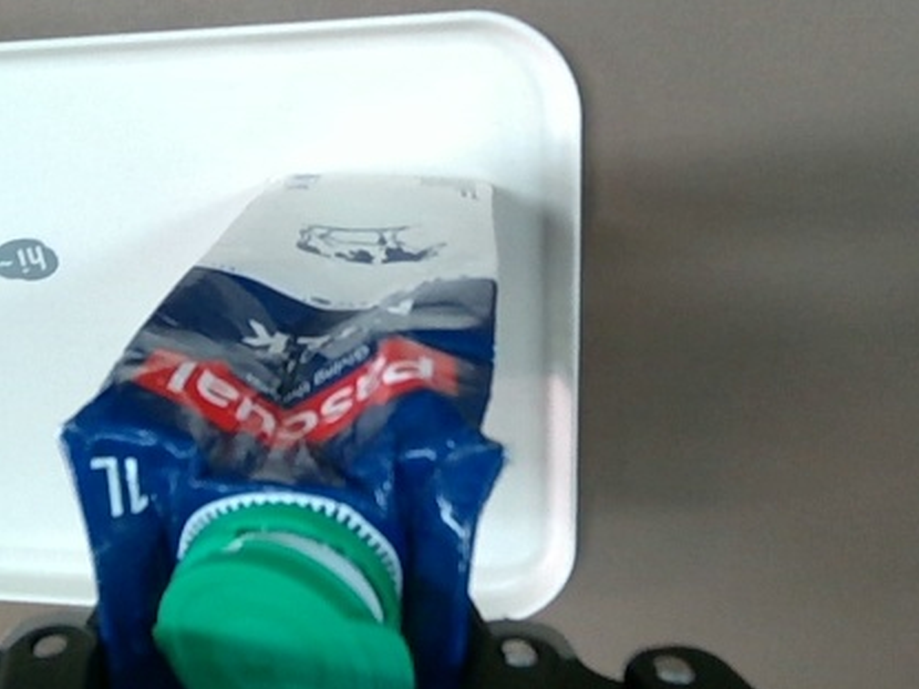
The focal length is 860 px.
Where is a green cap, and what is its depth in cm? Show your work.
Location: (280, 608)
Opposite edges: (155, 629), (398, 615)
Size in pixels = √((398 - 155)² + (629 - 615)²) = 243 px
Real size ≈ 3.0 cm
Distance = focal length · real size / size in pixels = 860 · 3.0 / 243 = 10.6 cm
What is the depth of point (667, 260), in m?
0.288
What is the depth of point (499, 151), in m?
0.281
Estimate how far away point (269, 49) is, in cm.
28.5
